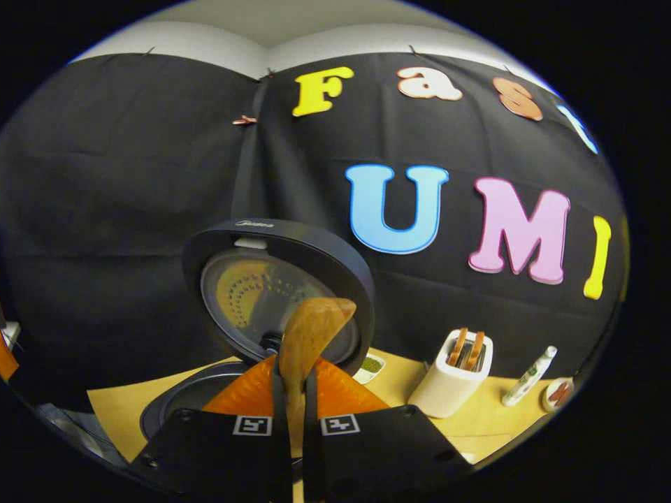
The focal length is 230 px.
Depth estimate for the spoon at (310, 335), please. Answer: About 9.9 centimetres from the camera.
camera distance: the surface at (131, 118) less than the white toaster at (451, 383)? Answer: no
distance camera the surface at (155, 216) Answer: About 65.5 centimetres.
How far is the spoon at (310, 335) from the white toaster at (451, 383)? Answer: Best guess: 39.2 centimetres.
quick q: the surface at (364, 223) under 120 centimetres from the cam? Answer: yes
Find the distance between the surface at (365, 242) and the camera. Answer: The surface at (365, 242) sits about 69.7 centimetres away.
